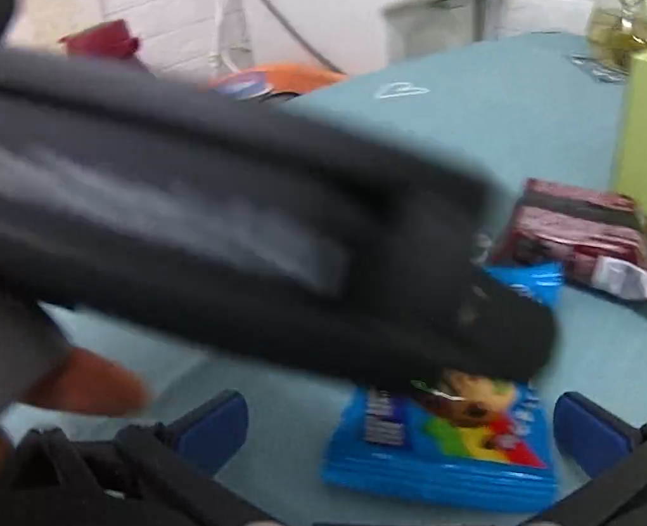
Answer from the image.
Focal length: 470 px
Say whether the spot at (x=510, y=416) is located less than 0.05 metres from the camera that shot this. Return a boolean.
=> false
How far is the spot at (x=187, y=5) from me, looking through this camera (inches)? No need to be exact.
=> 34 inches
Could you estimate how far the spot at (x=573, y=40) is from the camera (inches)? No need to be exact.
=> 21 inches
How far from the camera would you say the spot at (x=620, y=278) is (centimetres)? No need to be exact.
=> 16 centimetres
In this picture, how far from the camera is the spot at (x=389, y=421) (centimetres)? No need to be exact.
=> 13 centimetres
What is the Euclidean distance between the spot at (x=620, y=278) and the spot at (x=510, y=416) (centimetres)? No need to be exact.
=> 8 centimetres
